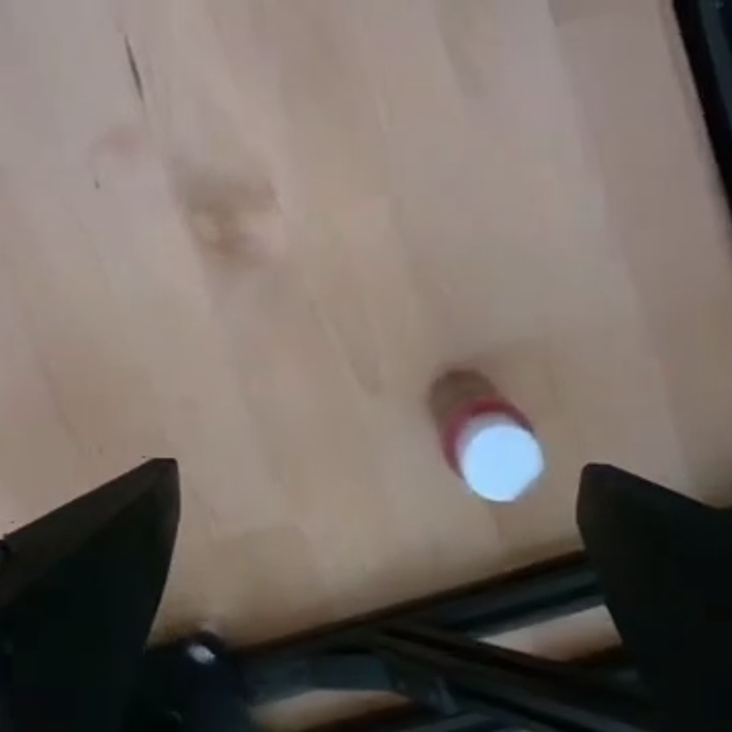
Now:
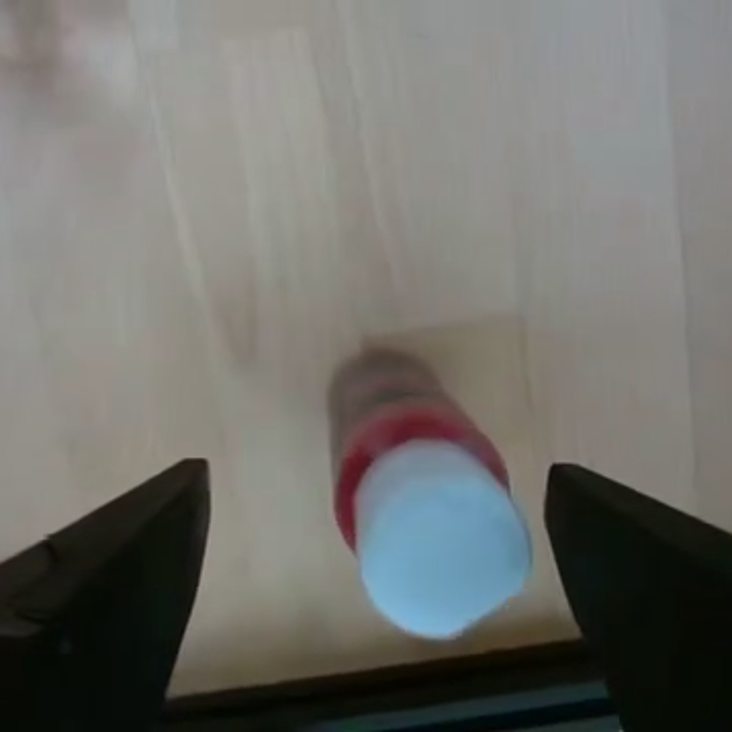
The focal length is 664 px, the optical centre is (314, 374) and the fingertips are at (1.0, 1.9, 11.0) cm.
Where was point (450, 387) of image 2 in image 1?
[501, 387]
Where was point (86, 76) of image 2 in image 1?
[256, 242]
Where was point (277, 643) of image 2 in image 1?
[419, 568]
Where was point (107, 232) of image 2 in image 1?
[279, 328]
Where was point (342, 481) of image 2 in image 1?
[447, 450]
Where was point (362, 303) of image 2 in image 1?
[439, 345]
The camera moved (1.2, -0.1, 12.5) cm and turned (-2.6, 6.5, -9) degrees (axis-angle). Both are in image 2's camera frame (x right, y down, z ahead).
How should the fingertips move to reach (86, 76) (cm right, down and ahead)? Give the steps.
Same point in image 1: (256, 242)
Lens distortion: small
Without the rotation = (256, 242) rotated by (2.6, -6.5, 9) degrees = (203, 195)
Parallax in y = 195 - 76 = 119 px
Pixels from centre = 195 - 374 = -179 px
Depth = (focal length · move down - pixels from centre · move ahead) / parallax = (664 · (-0.1) - (-179) · 12.5) / 119 = (-66.4 - (-2237.5)) / 119 = 2171.1 / 119 = 18.2 cm
Right of the camera = (x - centre x) · depth / focal length = (86 - 314) · 18.2 / 664 = -6.2 cm
Down from the camera = (y - centre y) · depth / focal length = (76 - 374) · 18.2 / 664 = -8.2 cm
From the fingertips = (right, down, depth) - fingertips = (-6.2, -8.2, 18.2) - (1.0, 1.9, 11.0) = (-7.2, -10.1, 7.2) cm
Would closing now pinch that exact spot? no
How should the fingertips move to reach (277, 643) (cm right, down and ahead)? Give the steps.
Same point in image 1: (419, 568)
Lens distortion: small
Without the rotation = (419, 568) rotated by (2.6, -6.5, 9) degrees = (314, 542)
Parallax in y = 542 - 643 = -101 px
Pixels from centre = 542 - 374 = 168 px
Depth = (focal length · move down - pixels from centre · move ahead) / parallax = (664 · (-0.1) - 168 · 12.5) / (-101) = (-66.4 - 2100) / (-101) = -2166.4 / (-101) = 21.4 cm
Right of the camera = (x - centre x) · depth / focal length = (277 - 314) · 21.4 / 664 = -1.2 cm
Down from the camera = (y - centre y) · depth / focal length = (643 - 374) · 21.4 / 664 = 8.7 cm
From the fingertips = (right, down, depth) - fingertips = (-1.2, 8.7, 21.4) - (1.0, 1.9, 11.0) = (-2.2, 6.8, 10.4) cm
Would closing now pinch that exact spot? no
